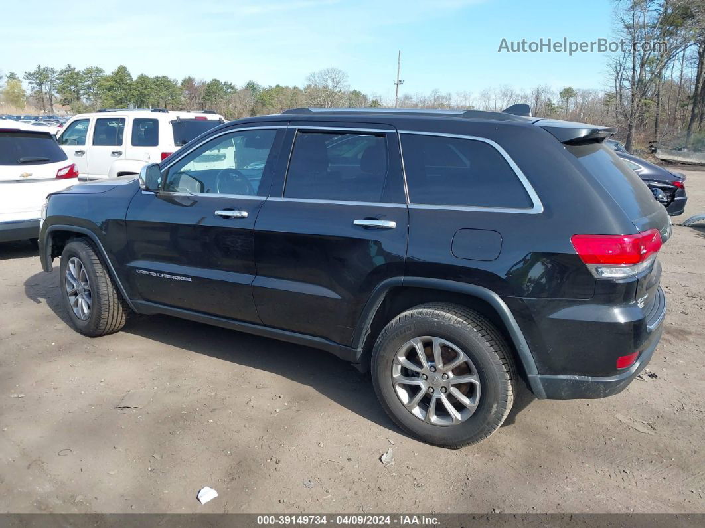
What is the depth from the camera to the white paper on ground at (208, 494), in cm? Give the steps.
Opposite edges: (197, 500), (214, 489)
True span across the line of sight ≈ 10.5 cm
Span in pixels = sqrt((214 - 197)^2 + (500 - 489)^2) = 20 px
Focal length ≈ 550 px
Depth = focal length * true span / span in pixels = 550 * 10.5 / 20 = 288.8 cm
